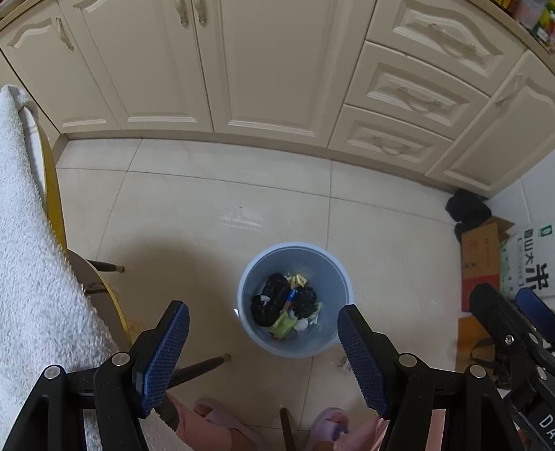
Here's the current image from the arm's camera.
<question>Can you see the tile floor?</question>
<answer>yes</answer>
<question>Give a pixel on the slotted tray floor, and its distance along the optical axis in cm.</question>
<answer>No slotted tray floor in view, so I can't say.</answer>
